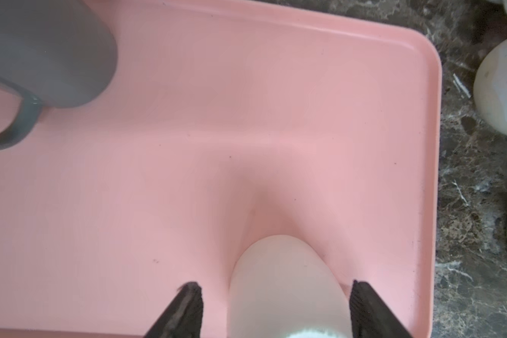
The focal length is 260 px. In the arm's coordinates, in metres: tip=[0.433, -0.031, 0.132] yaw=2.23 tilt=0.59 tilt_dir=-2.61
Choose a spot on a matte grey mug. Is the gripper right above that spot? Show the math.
Matte grey mug: at (4, 27)
Going straight down, the gripper lands at: (262, 239)
Offset right in the image ~ -0.126 m
Offset up in the image ~ 0.109 m
Image right, in the arm's axes = (cos(yaw), sin(yaw)) = (cos(2.23), sin(2.23)) = (-0.612, 0.790)
Image up, in the arm's axes = (-sin(yaw), cos(yaw)) = (-0.790, -0.612)
Move = offset right * image right + offset up * image up = -0.126 * (-0.612, 0.790) + 0.109 * (-0.790, -0.612) = (-0.009, -0.166) m
Target = tip + move = (0.433, -0.031) + (-0.009, -0.166) = (0.424, -0.197) m
Distance to move = sqrt((-0.009)**2 + (-0.166)**2) = 0.166 m
Lined up (within 0.02 m)? 0.166 >= 0.02, so no
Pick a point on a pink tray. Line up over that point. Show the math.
Pink tray: at (260, 126)
Going straight down, the gripper lands at: (262, 239)
Offset right in the image ~ -0.001 m
Offset up in the image ~ 0.087 m
Image right, in the arm's axes = (cos(yaw), sin(yaw)) = (cos(2.23), sin(2.23)) = (-0.612, 0.790)
Image up, in the arm's axes = (-sin(yaw), cos(yaw)) = (-0.790, -0.612)
Move = offset right * image right + offset up * image up = -0.001 * (-0.612, 0.790) + 0.087 * (-0.790, -0.612) = (-0.068, -0.054) m
Target = tip + move = (0.433, -0.031) + (-0.068, -0.054) = (0.365, -0.085) m
Distance to move = sqrt((-0.068)**2 + (-0.054)**2) = 0.087 m
Lined up already (within 0.02 m)? 0.087 >= 0.02, so no
